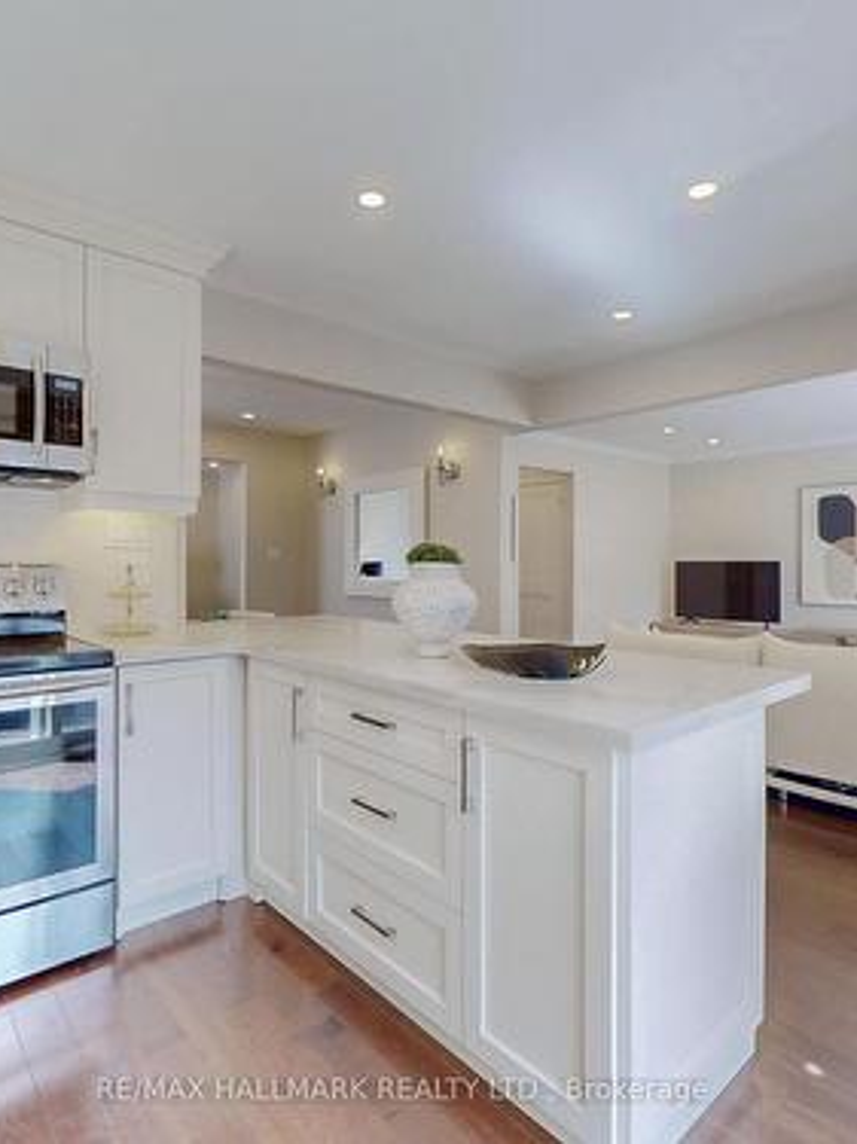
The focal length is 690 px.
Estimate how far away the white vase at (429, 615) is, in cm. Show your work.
Edges: (434, 562), (434, 657)
True size ≈ 28.8 cm
Size in the image = 657 - 562 = 95 px
Depth = focal length × true size / size in the image = 690 × 28.8 / 95 = 209.2 cm
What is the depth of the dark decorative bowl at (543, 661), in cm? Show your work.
Edges: (462, 650), (606, 650)
True size ≈ 35.4 cm
Size in the image = 606 - 462 = 144 px
Depth = focal length × true size / size in the image = 690 × 35.4 / 144 = 169.6 cm
